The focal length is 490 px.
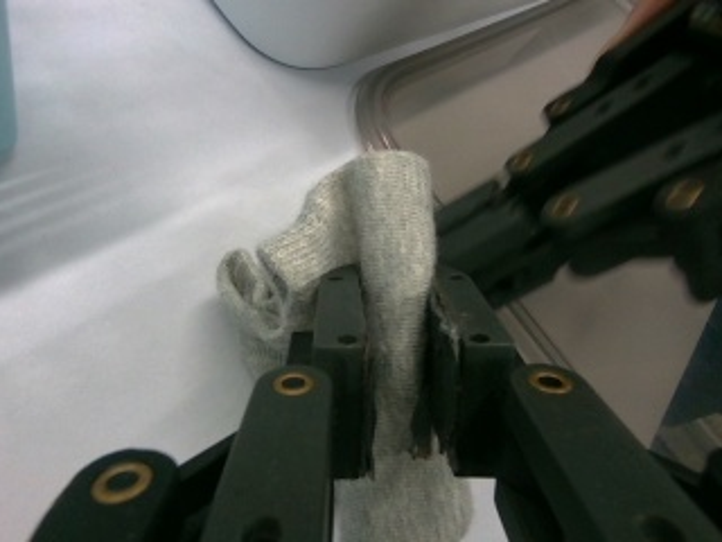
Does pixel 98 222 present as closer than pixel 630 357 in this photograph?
Yes

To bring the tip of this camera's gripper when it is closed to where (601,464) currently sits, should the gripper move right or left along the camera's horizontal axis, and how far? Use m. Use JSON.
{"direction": "right", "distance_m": 0.018}

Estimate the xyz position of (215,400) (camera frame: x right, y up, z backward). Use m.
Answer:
(-0.037, -0.033, -0.124)

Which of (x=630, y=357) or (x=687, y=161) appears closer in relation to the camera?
(x=687, y=161)

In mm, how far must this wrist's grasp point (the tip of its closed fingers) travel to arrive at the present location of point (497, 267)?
27

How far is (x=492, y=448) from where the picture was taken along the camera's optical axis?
0.07 m

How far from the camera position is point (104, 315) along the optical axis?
12.0 centimetres

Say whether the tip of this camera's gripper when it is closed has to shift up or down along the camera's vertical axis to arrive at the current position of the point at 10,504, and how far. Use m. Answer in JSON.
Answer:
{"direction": "down", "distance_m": 0.040}

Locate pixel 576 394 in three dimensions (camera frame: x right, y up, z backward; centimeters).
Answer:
(2.7, -1.6, -6.3)

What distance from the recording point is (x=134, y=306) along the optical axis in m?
0.12

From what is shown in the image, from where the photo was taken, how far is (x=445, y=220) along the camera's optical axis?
4.97 inches

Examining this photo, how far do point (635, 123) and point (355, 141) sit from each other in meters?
0.10

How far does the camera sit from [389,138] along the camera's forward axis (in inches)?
7.16

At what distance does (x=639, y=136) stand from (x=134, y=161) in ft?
0.44

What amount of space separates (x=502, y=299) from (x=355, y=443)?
6.4 cm

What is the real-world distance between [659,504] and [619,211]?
0.243 ft

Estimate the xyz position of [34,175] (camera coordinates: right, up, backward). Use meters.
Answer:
(-0.085, 0.025, -0.124)

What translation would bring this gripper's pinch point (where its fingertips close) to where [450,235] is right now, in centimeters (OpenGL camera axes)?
(1.5, 1.6, -0.8)

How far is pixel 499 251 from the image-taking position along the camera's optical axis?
0.382 feet

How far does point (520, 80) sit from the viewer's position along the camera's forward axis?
249 millimetres

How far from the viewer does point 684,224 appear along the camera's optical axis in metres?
0.10

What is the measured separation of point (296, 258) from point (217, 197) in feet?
0.22

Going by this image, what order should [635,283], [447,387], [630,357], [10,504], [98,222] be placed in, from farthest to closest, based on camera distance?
[635,283]
[630,357]
[98,222]
[10,504]
[447,387]

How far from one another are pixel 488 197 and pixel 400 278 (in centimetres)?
5.1

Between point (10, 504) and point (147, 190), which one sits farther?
point (147, 190)

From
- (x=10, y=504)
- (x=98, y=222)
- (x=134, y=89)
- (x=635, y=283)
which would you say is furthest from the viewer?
(x=635, y=283)

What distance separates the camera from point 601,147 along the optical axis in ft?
0.40
